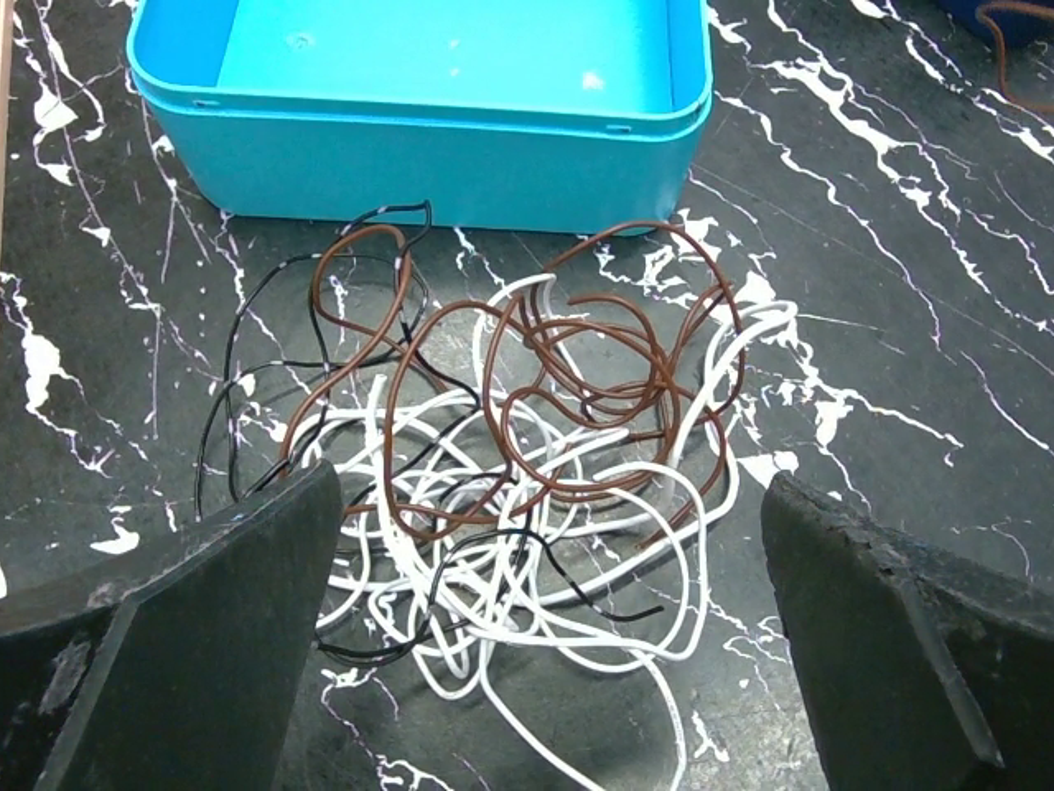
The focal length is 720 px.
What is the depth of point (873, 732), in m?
0.097
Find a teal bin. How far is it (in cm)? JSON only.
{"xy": [514, 111], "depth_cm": 21.4}
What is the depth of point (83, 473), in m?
0.223
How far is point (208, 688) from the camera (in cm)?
9.4
